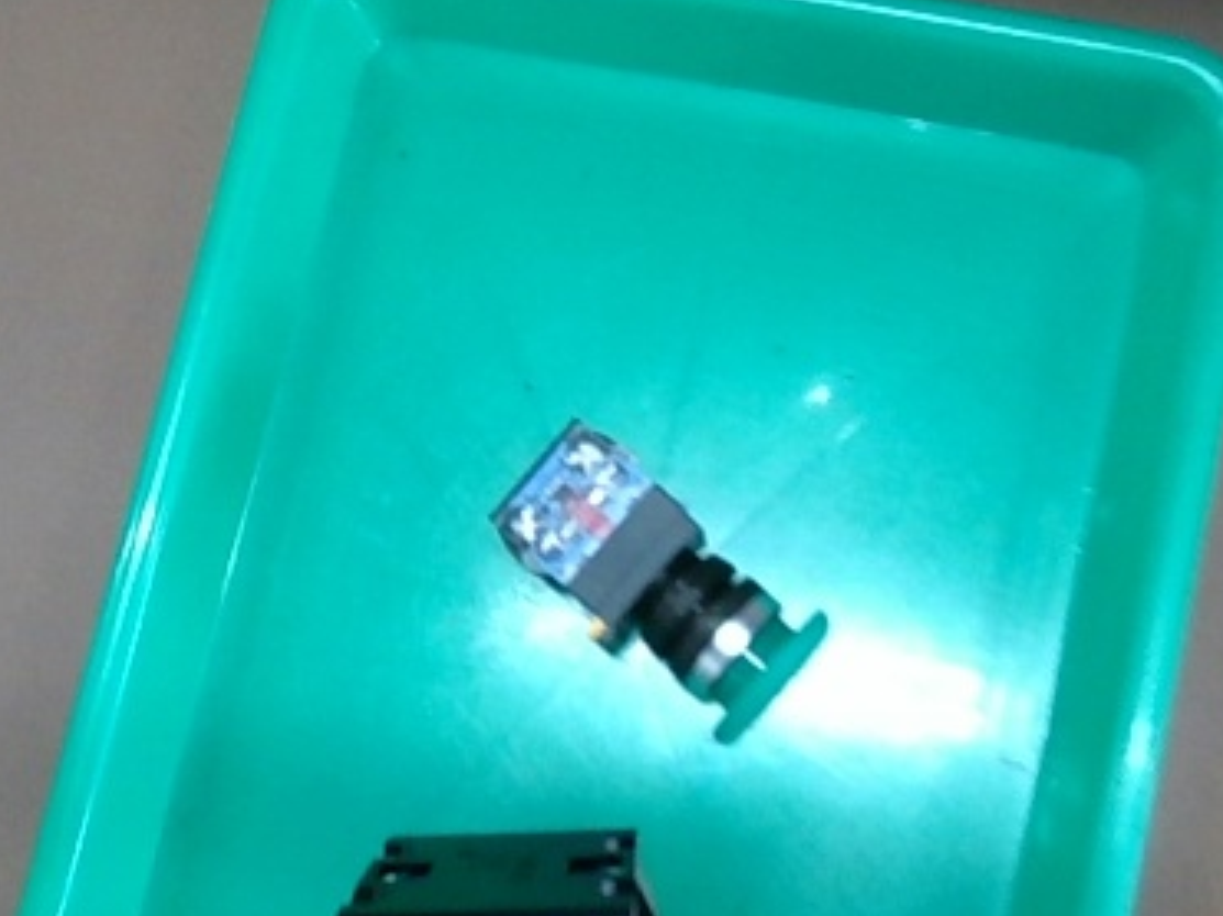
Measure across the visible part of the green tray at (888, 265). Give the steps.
Actual size ≈ 24.9 cm
Opposite edges: (133, 514), (1167, 706)
Apparent size = sqrt((1167 - 133)^2 + (706 - 514)^2) = 1052 px
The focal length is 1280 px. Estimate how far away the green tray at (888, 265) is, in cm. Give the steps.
Distance = focal length * actual size / apparent size = 1280 * 24.9 / 1052 = 30.3 cm
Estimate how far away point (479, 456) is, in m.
0.335
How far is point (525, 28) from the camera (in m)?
0.338
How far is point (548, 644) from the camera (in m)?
0.327
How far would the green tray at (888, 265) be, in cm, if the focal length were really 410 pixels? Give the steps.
Distance = focal length * actual size / apparent size = 410 * 24.9 / 1052 = 9.7 cm
